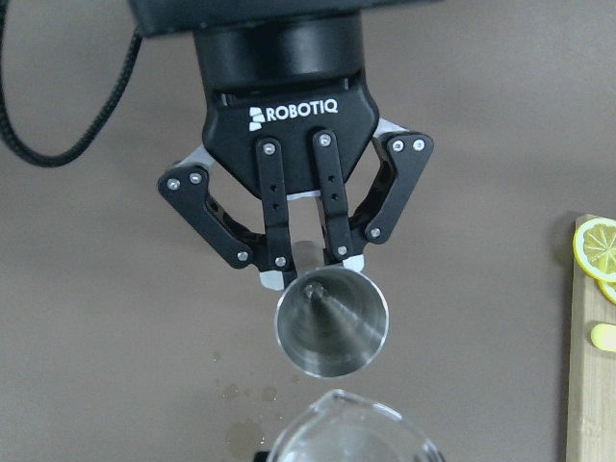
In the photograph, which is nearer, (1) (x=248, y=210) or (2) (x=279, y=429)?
(2) (x=279, y=429)

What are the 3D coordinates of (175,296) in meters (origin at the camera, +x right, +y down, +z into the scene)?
(-0.114, 0.058, 0.380)

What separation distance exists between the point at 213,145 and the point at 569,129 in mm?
391

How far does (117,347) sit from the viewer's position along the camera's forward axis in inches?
14.43

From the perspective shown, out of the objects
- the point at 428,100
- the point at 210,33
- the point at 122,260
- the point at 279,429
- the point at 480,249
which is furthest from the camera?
the point at 428,100

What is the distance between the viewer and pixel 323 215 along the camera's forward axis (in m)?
0.232

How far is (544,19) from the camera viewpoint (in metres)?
0.478

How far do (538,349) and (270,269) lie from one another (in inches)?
11.06

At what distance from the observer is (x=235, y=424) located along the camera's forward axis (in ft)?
1.179

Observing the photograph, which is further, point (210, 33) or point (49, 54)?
point (49, 54)

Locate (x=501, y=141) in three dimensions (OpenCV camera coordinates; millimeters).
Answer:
(190, -86, 438)

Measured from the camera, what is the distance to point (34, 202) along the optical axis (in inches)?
15.37

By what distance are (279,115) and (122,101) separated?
0.270 metres

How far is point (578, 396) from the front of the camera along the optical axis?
370mm

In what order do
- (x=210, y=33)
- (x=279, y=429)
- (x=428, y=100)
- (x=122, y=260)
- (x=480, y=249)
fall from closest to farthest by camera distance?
1. (x=210, y=33)
2. (x=279, y=429)
3. (x=122, y=260)
4. (x=480, y=249)
5. (x=428, y=100)

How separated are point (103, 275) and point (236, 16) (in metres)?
0.317

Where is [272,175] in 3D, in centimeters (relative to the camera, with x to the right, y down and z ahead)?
(-1.8, -2.7, 21.9)

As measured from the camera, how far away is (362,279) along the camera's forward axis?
0.647 feet

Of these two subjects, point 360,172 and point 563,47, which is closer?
point 360,172

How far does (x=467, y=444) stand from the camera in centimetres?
36.8

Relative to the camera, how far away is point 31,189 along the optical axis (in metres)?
0.393

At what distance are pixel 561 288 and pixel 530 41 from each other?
261 millimetres

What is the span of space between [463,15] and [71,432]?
536 millimetres
